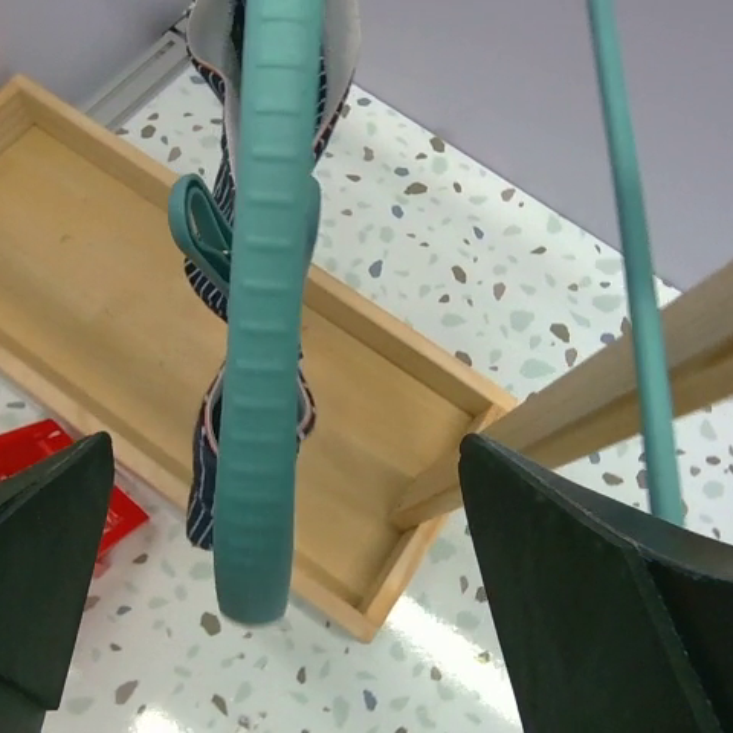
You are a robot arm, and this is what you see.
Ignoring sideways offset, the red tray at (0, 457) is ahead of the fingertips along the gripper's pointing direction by 16.0 cm.
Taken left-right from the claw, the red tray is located 21.8 cm to the left.
